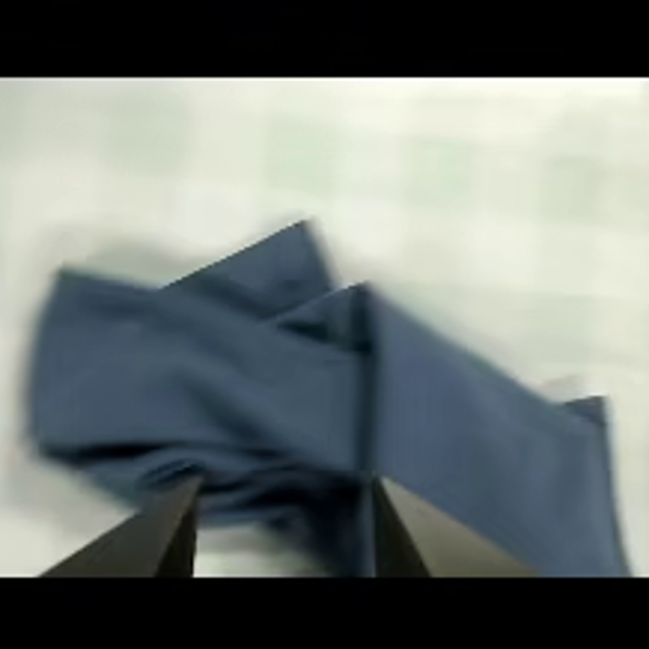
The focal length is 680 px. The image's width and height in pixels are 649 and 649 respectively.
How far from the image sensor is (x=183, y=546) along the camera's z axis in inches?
6.65

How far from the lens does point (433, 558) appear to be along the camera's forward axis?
14.4 centimetres

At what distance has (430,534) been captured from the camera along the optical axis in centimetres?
15.2

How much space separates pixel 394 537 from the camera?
0.558ft

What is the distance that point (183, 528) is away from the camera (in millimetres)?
166

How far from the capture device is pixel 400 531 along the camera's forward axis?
16.5 centimetres

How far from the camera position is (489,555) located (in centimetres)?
14.1

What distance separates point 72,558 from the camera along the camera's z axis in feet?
0.43

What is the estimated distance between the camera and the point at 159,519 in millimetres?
155
